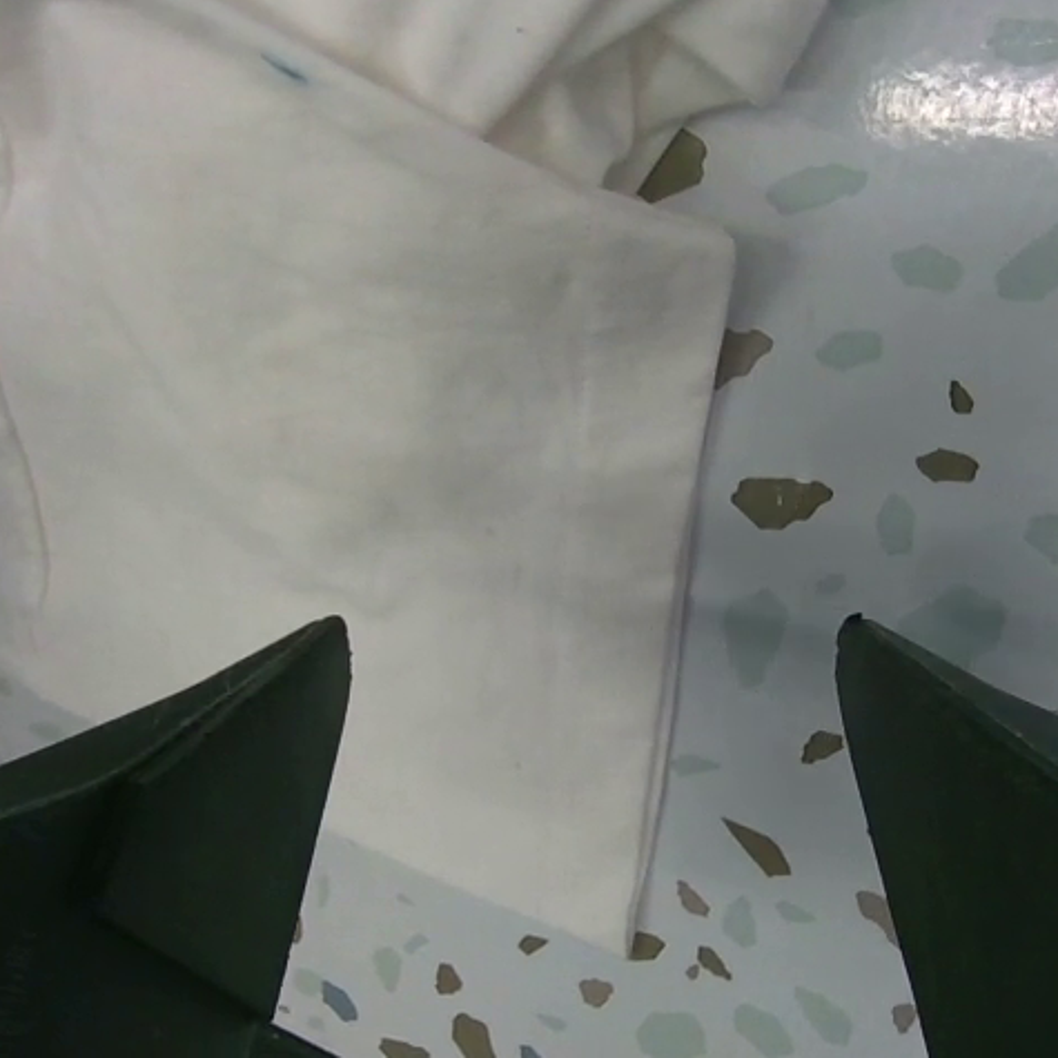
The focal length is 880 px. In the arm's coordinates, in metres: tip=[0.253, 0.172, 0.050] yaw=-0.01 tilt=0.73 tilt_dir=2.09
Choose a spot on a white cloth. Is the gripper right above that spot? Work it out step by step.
White cloth: pixel (248, 350)
Spot straight below the gripper: (672, 576)
Gap right in the image ≈ -0.109 m
Gap up in the image ≈ 0.045 m
Image right, in the arm's axes = (cos(yaw), sin(yaw)) = (cos(-0.01), sin(-0.01)) = (1.000, -0.010)
Image up, in the arm's axes = (-sin(yaw), cos(yaw)) = (0.010, 1.000)
Move = gap right × image right + gap up × image up = -0.109 × (1.000, -0.010) + 0.045 × (0.010, 1.000) = (-0.109, 0.046) m
New position = tip + move = (0.253, 0.172) + (-0.109, 0.046) = (0.144, 0.218) m
Length of the move = √((-0.109)² + 0.046²) = 0.118 m
Lined up (within 0.02 m)? 0.118 ≥ 0.02, so no
